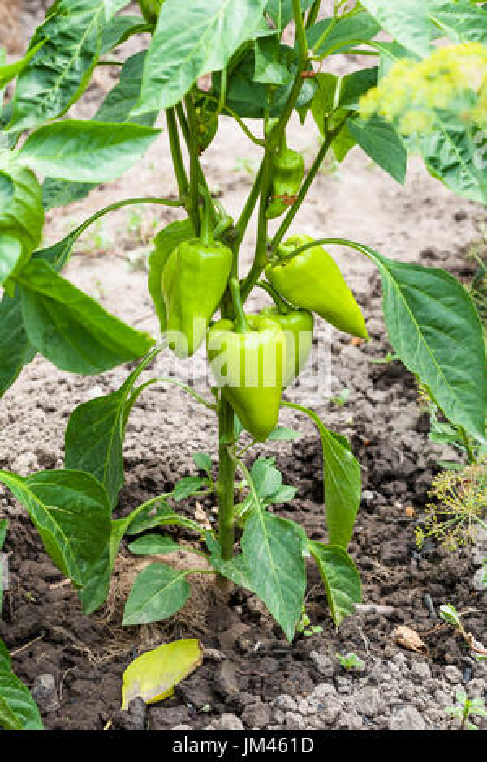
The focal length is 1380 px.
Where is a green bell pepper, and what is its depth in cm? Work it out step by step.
Location: (249, 370)
Endpoints: (245, 316), (263, 440)
Apparent size = √((263 - 245)² + (440 - 316)²) = 125 px
Physical size ≈ 8.7 cm
Depth = focal length × physical size / apparent size = 1380 × 8.7 / 125 = 96.0 cm
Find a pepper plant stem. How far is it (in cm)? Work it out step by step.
Location: (226, 482)
Endpoints: (223, 398), (226, 560)
Apparent size = √((226 - 223)² + (560 - 398)²) = 162 px
Physical size ≈ 12.7 cm
Depth = focal length × physical size / apparent size = 1380 × 12.7 / 162 = 108.2 cm
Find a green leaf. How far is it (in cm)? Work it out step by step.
Location: (103, 433)
Endpoints: (91, 474), (155, 349)
Apparent size = √((155 - 91)² + (474 - 349)²) = 140 px
Physical size ≈ 10.5 cm
Depth = focal length × physical size / apparent size = 1380 × 10.5 / 140 = 103.5 cm
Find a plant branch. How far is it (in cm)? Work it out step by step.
Location: (305, 185)
Endpoints: (273, 250), (341, 122)
Apparent size = √((341 - 273)² + (250 - 122)²) = 145 px
Physical size ≈ 10.3 cm
Depth = focal length × physical size / apparent size = 1380 × 10.3 / 145 = 98.0 cm
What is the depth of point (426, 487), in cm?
125.2
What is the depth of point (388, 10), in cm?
80.7
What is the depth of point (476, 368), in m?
0.926
